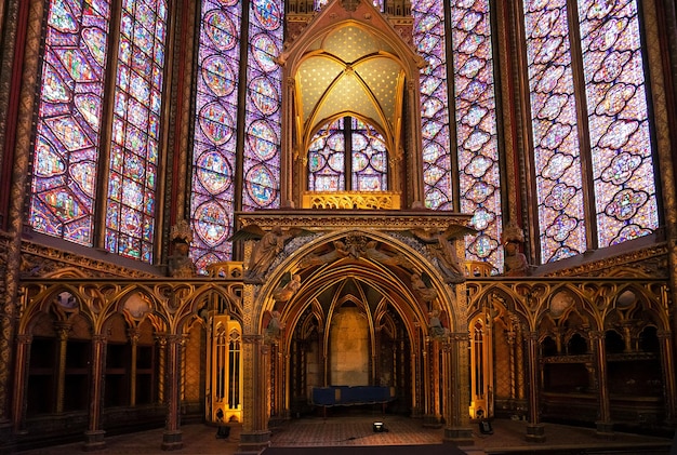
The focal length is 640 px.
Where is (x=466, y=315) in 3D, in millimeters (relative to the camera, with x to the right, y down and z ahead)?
(2522, 1724, 12570)

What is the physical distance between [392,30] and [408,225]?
473 cm

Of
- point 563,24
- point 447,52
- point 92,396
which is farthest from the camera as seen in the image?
point 447,52

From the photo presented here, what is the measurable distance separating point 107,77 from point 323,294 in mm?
8764

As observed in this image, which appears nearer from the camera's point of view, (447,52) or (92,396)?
(92,396)

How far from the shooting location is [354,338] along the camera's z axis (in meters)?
20.1

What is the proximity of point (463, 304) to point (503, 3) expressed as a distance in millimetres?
11581

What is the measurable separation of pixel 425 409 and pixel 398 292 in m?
3.04

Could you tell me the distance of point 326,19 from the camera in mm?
14516

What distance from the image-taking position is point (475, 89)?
20609 mm

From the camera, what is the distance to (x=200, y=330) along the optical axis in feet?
54.6

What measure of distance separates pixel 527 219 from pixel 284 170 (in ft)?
25.9

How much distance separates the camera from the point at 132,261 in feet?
51.9

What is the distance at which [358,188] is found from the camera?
71.0 feet

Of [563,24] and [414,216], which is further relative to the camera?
[563,24]

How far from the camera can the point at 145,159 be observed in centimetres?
1698

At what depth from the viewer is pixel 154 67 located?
58.1ft

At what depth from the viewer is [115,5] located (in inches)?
623

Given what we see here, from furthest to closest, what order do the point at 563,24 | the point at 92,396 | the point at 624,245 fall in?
the point at 563,24 > the point at 624,245 > the point at 92,396

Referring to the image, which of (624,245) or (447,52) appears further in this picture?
(447,52)

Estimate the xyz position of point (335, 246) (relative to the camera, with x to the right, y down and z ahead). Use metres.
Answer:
(-0.05, 0.39, 12.95)

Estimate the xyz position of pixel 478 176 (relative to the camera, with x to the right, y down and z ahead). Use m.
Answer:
(4.36, -1.58, 19.91)

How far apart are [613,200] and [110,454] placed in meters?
11.9
